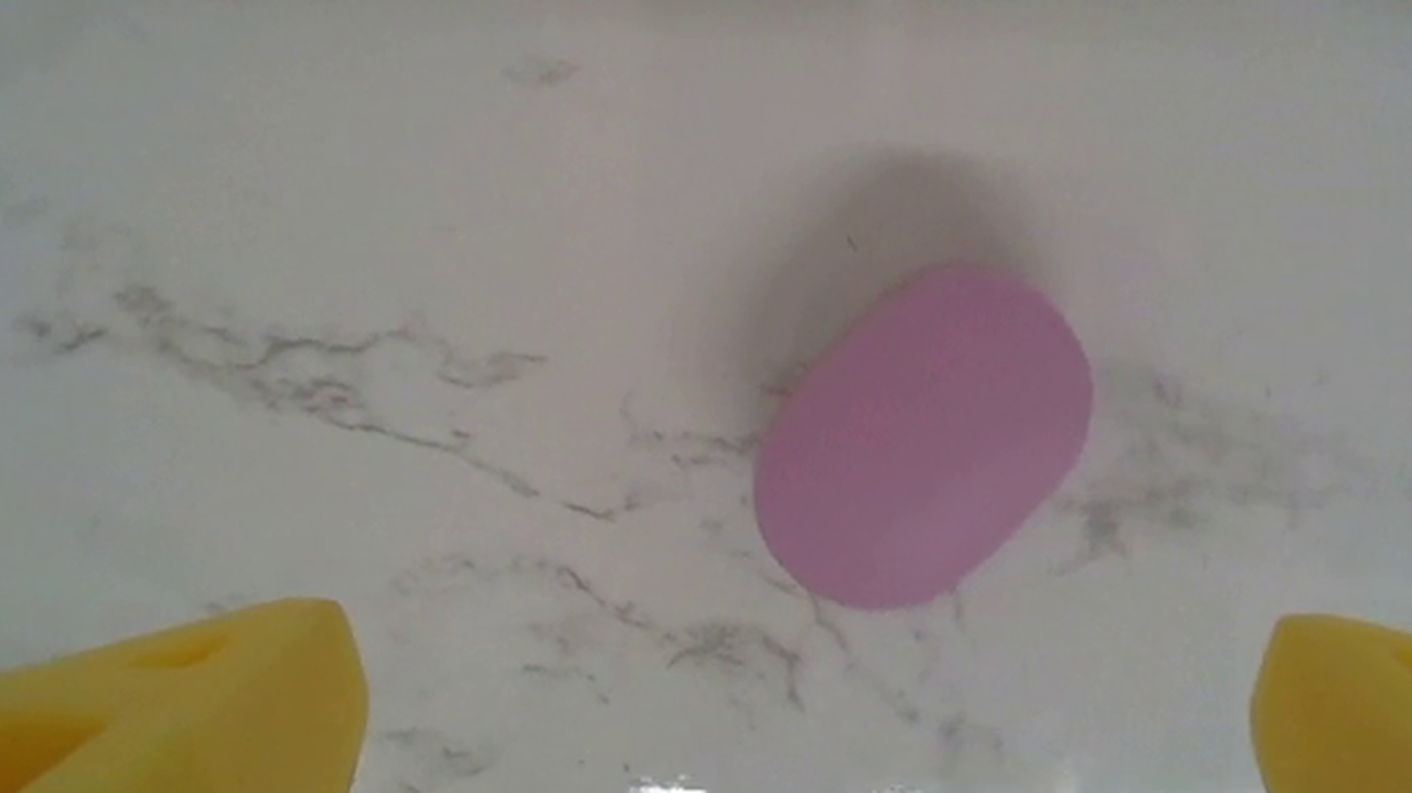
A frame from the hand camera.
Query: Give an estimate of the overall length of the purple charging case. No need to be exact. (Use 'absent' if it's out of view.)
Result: 6 cm
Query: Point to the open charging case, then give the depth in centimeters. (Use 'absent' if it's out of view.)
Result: absent
